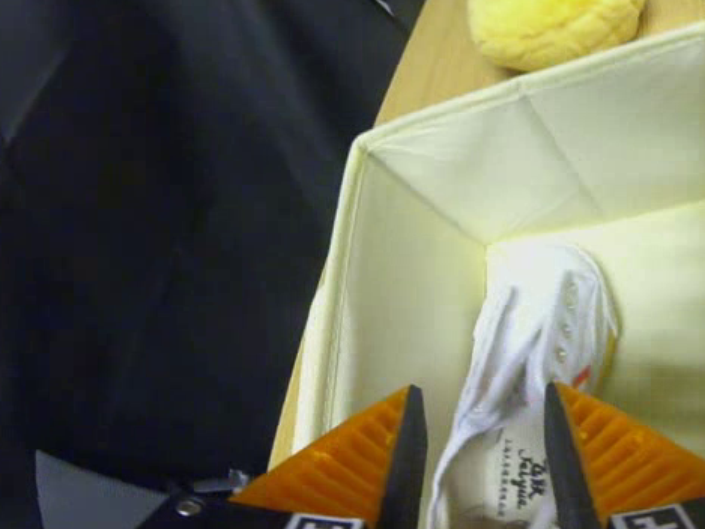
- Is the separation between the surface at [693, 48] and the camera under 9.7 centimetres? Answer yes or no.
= no
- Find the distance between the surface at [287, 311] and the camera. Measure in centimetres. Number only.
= 98
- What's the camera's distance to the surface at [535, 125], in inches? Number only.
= 8
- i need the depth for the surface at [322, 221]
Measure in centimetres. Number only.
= 100
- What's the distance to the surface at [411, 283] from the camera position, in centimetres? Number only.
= 26
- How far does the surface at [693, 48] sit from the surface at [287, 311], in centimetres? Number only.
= 90
